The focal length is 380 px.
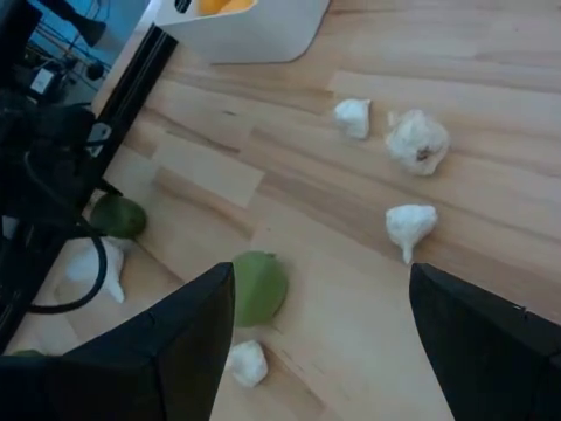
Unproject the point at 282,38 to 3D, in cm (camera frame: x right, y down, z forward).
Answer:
(0.2, -17.3, 38.1)

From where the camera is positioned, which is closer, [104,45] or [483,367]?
[483,367]

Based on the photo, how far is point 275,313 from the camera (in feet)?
1.01

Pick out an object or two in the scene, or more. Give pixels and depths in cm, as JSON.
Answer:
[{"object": "green fruit", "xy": [257, 287], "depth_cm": 28.8}]

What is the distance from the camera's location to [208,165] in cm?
43.2

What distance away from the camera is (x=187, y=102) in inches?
19.94

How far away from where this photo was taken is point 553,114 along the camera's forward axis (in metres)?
0.24

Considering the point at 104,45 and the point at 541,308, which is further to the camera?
the point at 104,45

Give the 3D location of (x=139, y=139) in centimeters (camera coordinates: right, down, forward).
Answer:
(-20.0, -10.1, 54.7)

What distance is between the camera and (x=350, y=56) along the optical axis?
363 millimetres

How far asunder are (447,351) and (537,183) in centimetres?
19.6

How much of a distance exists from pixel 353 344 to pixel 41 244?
49.1cm

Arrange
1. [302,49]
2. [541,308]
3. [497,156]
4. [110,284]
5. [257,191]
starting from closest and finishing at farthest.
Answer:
1. [541,308]
2. [497,156]
3. [257,191]
4. [302,49]
5. [110,284]

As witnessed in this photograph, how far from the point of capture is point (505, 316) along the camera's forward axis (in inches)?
2.79

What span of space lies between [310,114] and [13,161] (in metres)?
0.27

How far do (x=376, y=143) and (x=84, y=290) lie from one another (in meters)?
0.41

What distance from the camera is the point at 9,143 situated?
33.4 centimetres

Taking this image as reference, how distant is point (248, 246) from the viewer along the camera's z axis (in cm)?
35.2
